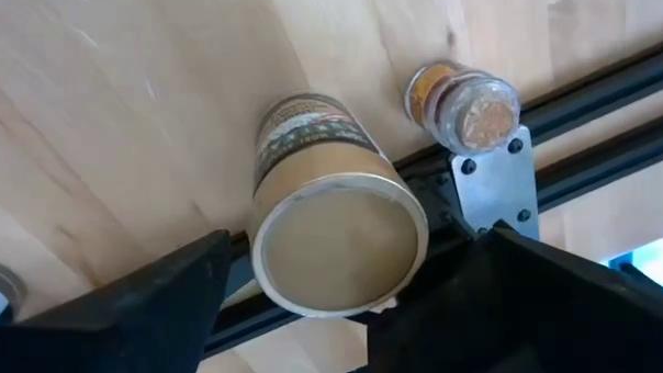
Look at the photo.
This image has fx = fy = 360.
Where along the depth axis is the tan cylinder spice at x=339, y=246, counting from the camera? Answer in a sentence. The depth of the tan cylinder spice at x=339, y=246 is 12 cm.
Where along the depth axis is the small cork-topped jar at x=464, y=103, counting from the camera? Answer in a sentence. The depth of the small cork-topped jar at x=464, y=103 is 16 cm.
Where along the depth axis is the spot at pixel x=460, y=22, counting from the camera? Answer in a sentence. The depth of the spot at pixel x=460, y=22 is 20 cm.
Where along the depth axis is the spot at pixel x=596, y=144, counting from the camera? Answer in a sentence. The depth of the spot at pixel x=596, y=144 is 25 cm.
